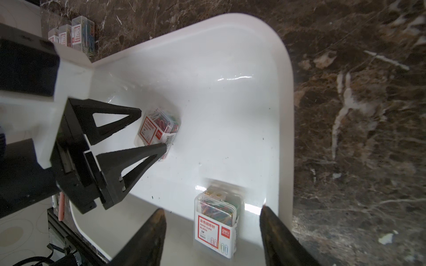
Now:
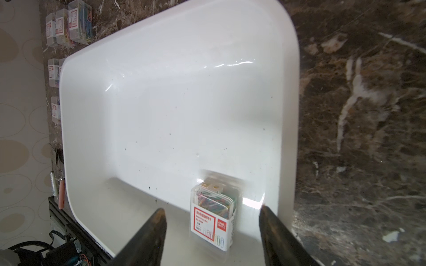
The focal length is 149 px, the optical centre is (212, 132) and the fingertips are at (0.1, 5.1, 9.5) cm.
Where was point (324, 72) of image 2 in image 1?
[317, 85]
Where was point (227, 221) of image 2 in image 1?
[230, 229]
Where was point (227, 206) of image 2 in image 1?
[231, 213]
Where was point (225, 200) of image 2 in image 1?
[228, 208]
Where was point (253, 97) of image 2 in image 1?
[252, 109]
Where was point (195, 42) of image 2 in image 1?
[197, 59]
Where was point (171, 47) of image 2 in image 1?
[174, 63]
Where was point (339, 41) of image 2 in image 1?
[329, 57]
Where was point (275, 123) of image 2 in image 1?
[273, 132]
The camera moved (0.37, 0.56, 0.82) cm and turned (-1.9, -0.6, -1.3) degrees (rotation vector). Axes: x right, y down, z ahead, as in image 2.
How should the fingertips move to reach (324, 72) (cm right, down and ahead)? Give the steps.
Same point in image 1: (317, 85)
Lens distortion: small
Corrected for the turn = (317, 85) rotated by (1.9, 0.6, 1.3) degrees = (322, 82)
Disparity in y = 82 - 72 = 10 px
Pixels from centre = 82 - 132 = -50 px
Depth = (focal length * move down - pixels from centre * move ahead) / disparity = (149 * 0.56 - (-50) * 0.82) / 10 = (83.44 - (-41)) / 10 = 124.44 / 10 = 12.4 cm
Right of the camera ~ 9.4 cm
Down from the camera ~ -4.6 cm
From the fingertips = (right, down, depth) - fingertips = (9.4, -4.6, 12.4) - (0.1, 5.1, 9.5) = (9.3, -9.7, 2.9) cm
Would the fingertips close on that exact spot? no
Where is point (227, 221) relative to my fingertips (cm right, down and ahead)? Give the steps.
Same point in image 1: (230, 229)
Lens distortion: small
Corrected for the turn = (230, 229) rotated by (1.9, 0.6, 1.3) degrees = (229, 223)
Disparity in x = 229 - 227 = 2 px, too small to triangulate
Depth ~ 15.1 cm
Right of the camera ~ 1.5 cm
Down from the camera ~ 8.5 cm
From the fingertips = (right, down, depth) - fingertips = (1.5, 8.5, 15.1) - (0.1, 5.1, 9.5) = (1.4, 3.4, 5.6) cm
Would the fingertips close on that exact spot? no
